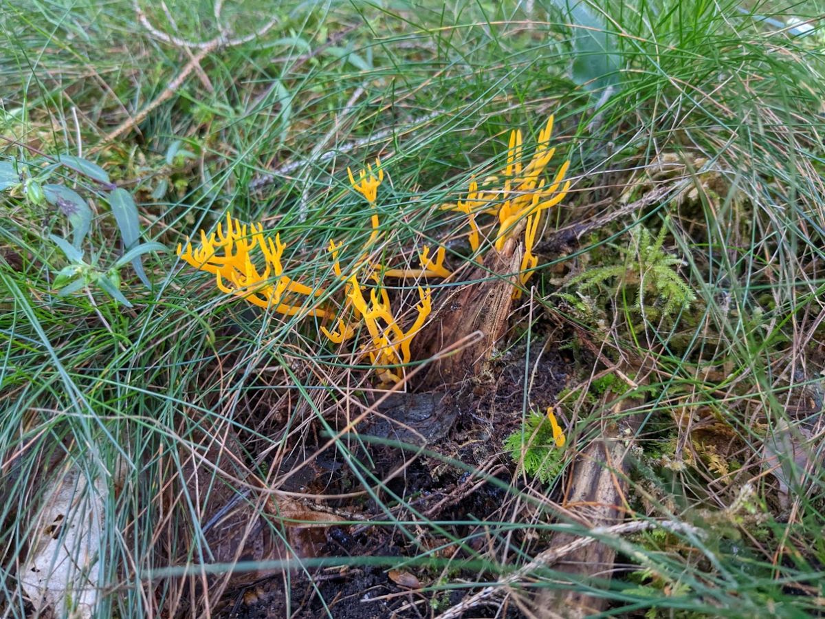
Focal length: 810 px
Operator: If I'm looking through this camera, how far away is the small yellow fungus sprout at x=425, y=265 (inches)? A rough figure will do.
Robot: 9 inches
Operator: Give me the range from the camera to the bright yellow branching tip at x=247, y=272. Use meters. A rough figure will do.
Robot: 0.22 meters
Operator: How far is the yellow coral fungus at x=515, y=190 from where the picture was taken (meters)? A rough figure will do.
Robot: 0.23 meters
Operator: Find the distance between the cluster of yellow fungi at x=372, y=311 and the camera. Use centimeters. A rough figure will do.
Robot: 22 centimeters
